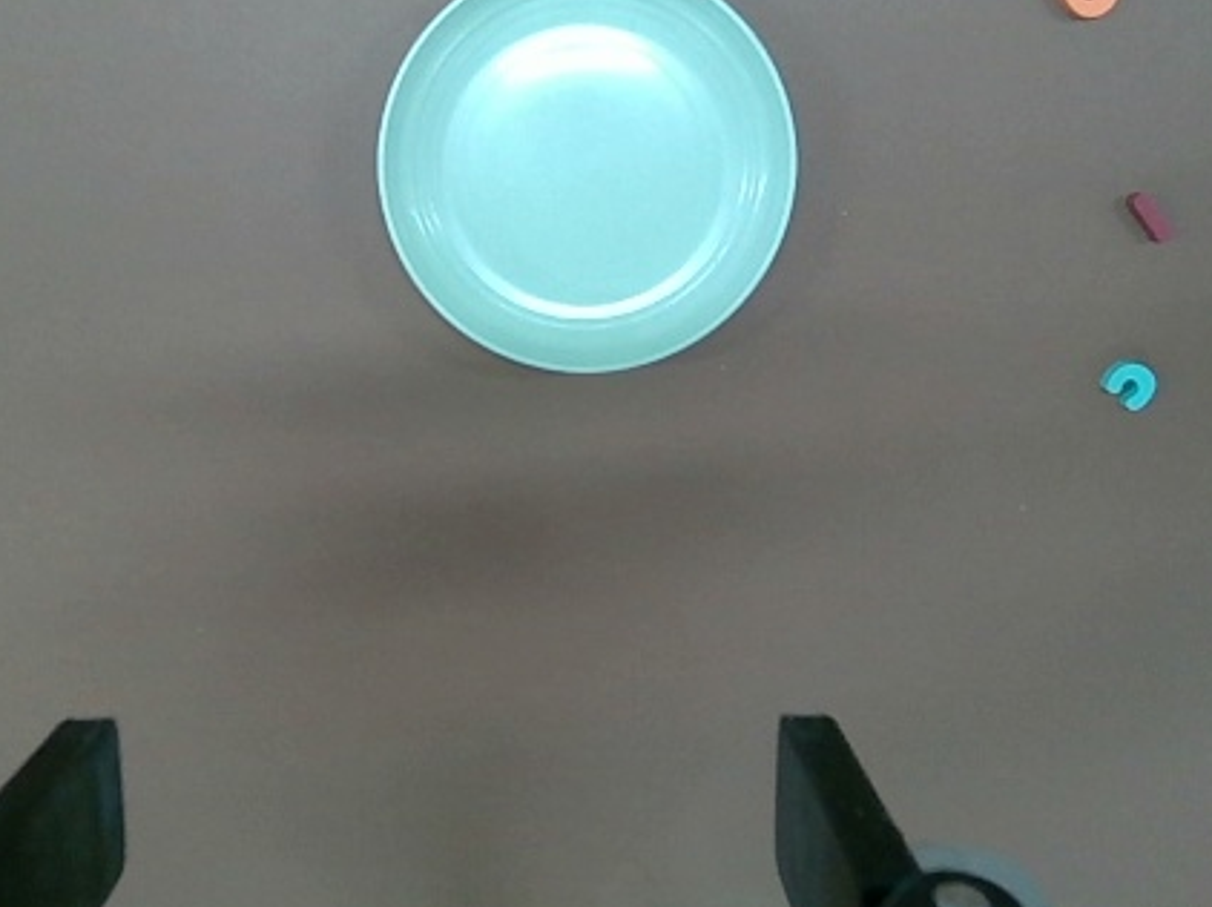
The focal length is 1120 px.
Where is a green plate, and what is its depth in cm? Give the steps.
Position in the image: (587, 127)
Edges: (380, 162), (794, 162)
Span in pixels = 794 − 380 = 414 px
Physical span ≈ 19.5 cm
Distance = focal length × physical span ÷ span in pixels = 1120 × 19.5 ÷ 414 = 52.8 cm
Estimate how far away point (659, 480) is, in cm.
57.6
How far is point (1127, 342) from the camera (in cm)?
56.7
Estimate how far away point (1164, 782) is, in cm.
61.0
